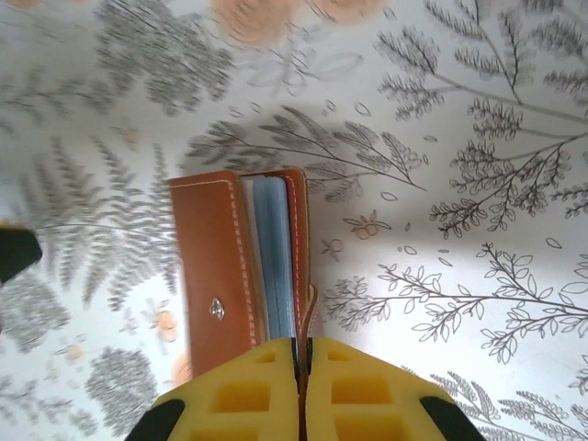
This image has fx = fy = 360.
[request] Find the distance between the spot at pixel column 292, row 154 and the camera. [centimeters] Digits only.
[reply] 15.8
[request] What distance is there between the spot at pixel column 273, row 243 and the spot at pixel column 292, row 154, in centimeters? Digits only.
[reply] 4.9
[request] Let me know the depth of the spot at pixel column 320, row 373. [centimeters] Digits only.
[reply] 7.1
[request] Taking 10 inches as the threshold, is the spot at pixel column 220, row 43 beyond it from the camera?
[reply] No
